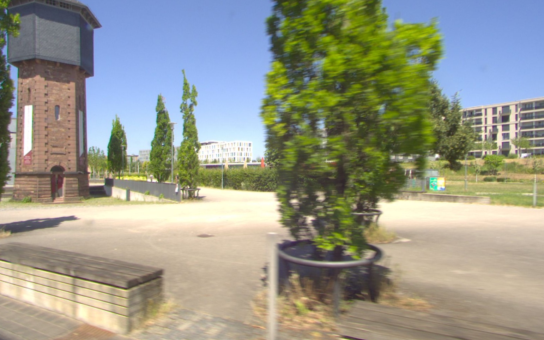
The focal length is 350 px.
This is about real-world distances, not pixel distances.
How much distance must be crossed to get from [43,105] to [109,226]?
85.9 ft

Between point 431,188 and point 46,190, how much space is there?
34.7m

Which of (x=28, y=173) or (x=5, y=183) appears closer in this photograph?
(x=5, y=183)

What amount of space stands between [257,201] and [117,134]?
1216 inches

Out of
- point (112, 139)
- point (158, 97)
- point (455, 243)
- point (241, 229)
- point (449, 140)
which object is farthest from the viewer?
point (112, 139)

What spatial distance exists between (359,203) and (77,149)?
3131 centimetres

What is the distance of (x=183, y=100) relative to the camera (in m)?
19.8

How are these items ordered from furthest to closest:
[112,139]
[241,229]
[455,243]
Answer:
1. [112,139]
2. [241,229]
3. [455,243]

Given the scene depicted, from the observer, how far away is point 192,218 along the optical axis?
12.7m

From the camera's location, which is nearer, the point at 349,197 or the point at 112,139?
the point at 349,197

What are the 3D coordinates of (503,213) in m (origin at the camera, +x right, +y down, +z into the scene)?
(8.32, 1.49, 12.65)

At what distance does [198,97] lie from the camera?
20392 mm

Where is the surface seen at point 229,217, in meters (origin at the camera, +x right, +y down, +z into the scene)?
(-1.59, 1.70, 12.88)

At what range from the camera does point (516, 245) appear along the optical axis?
7.55 metres

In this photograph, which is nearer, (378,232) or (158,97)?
(378,232)

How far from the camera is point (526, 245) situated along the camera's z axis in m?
7.53

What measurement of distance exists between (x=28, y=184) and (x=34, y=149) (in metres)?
3.00

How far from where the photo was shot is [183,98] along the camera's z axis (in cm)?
1979

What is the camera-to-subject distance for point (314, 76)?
355 cm

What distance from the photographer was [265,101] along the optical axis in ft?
12.1

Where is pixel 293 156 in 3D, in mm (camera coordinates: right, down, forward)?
(217, -129, 3462)

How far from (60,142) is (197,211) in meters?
23.4

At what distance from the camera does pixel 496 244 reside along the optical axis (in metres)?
7.65
